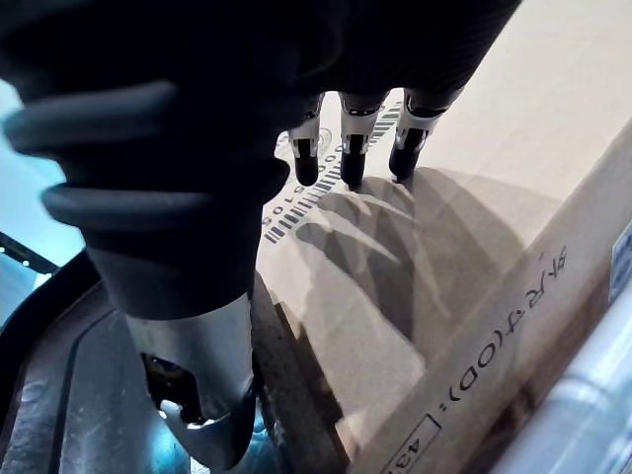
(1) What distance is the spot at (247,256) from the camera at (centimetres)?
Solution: 6.2 cm
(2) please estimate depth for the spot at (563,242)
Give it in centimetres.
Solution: 11.3 cm
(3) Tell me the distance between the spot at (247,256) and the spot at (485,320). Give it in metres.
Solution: 0.085 m
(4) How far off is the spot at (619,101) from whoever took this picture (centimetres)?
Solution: 12.0 cm
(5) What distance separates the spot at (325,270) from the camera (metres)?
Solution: 0.131 m
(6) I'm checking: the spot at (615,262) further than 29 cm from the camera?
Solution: no
